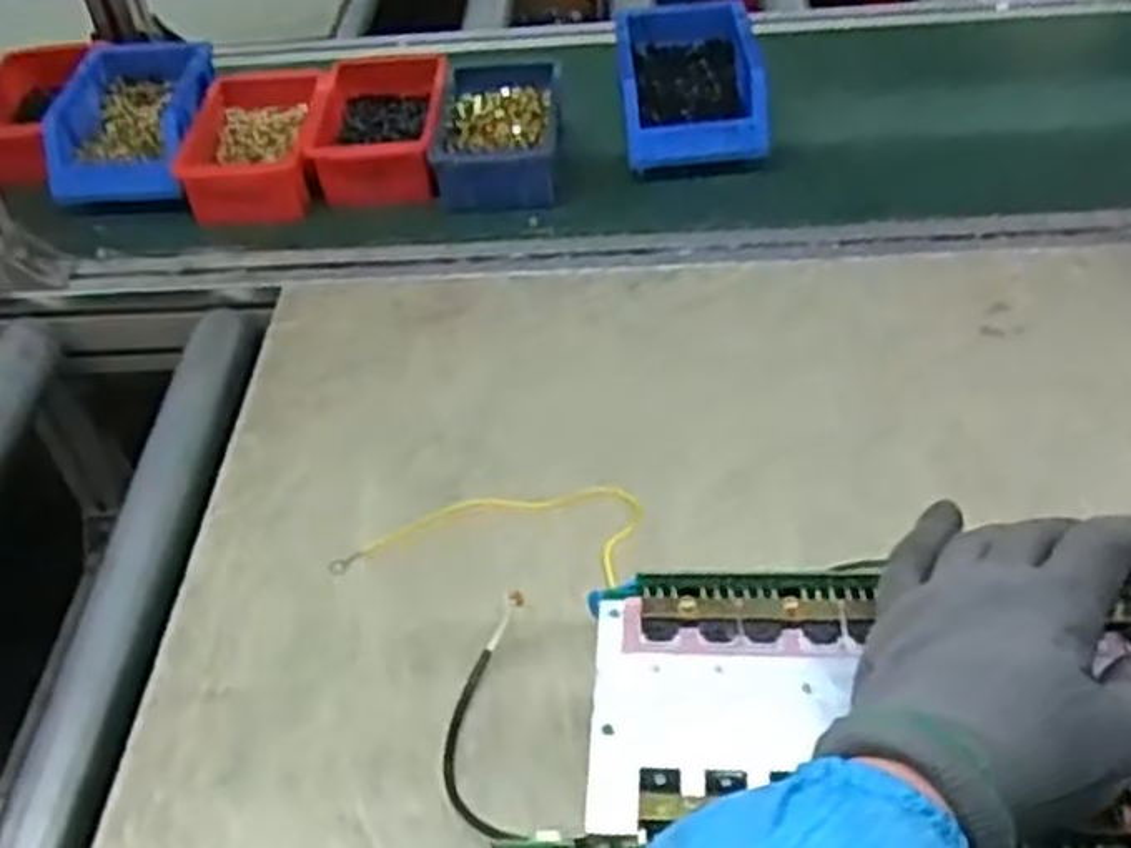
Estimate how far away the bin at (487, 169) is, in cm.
92.5
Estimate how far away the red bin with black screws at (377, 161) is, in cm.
95.1
